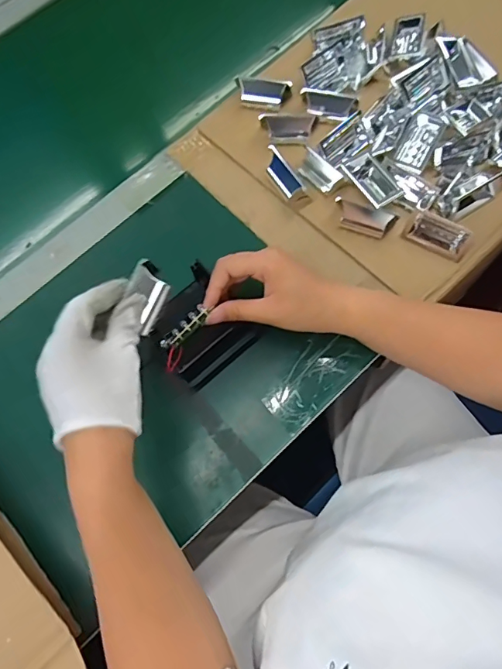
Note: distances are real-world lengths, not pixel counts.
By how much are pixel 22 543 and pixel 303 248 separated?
0.389m

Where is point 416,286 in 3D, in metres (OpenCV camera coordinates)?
(0.168, -0.049, 0.457)

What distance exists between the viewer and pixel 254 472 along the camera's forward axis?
0.420m

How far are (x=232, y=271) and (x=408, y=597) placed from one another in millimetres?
257

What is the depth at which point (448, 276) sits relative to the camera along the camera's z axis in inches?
18.17

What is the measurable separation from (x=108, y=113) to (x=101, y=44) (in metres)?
0.149

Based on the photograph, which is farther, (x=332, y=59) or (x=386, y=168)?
(x=332, y=59)

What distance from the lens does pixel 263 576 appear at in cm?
58.2

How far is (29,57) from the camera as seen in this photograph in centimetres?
87.5

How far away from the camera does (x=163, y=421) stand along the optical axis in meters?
0.472

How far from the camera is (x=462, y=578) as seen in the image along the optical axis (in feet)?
0.779

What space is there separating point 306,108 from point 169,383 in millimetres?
348

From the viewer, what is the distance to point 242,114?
0.526 meters

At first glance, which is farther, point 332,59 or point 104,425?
point 332,59

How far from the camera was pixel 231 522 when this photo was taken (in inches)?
22.39

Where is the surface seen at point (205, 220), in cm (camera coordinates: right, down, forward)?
(-5.1, -12.8, 50.5)

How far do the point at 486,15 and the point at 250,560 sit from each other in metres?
0.830

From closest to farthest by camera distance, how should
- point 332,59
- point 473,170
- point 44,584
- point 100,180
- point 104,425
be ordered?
point 104,425 < point 44,584 < point 473,170 < point 332,59 < point 100,180

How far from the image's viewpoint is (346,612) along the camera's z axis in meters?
0.255

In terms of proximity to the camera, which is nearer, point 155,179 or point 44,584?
point 44,584

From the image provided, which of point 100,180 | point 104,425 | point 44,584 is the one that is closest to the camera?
point 104,425

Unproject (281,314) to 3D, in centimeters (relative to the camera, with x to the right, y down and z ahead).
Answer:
(2.7, -1.7, 39.4)

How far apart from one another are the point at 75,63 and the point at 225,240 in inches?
27.35
